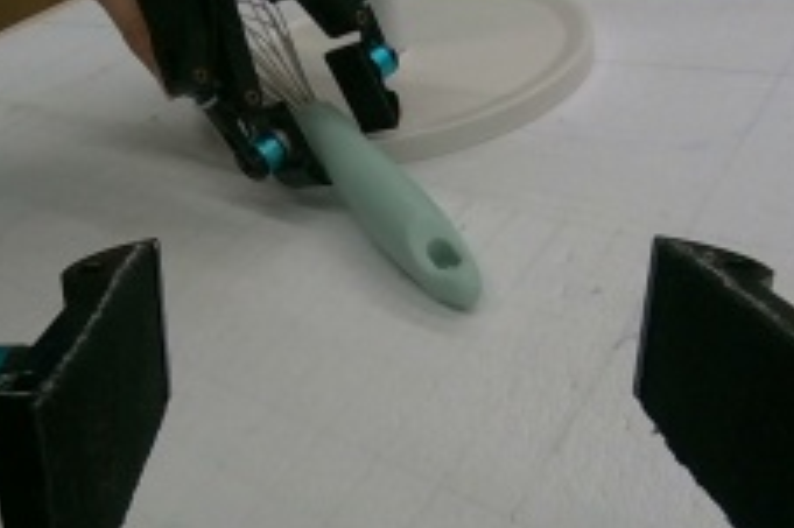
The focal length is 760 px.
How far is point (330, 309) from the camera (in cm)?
26.5
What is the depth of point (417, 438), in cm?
21.2
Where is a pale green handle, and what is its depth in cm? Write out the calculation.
Pixel: (403, 222)
Edge pixels: (364, 226), (411, 179)
Apparent size = sqrt((411 - 364)^2 + (226 - 179)^2) = 66 px
True size: about 2.4 cm
Distance from the camera = focal length * true size / apparent size = 760 * 2.4 / 66 = 27.6 cm
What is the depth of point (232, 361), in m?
0.26
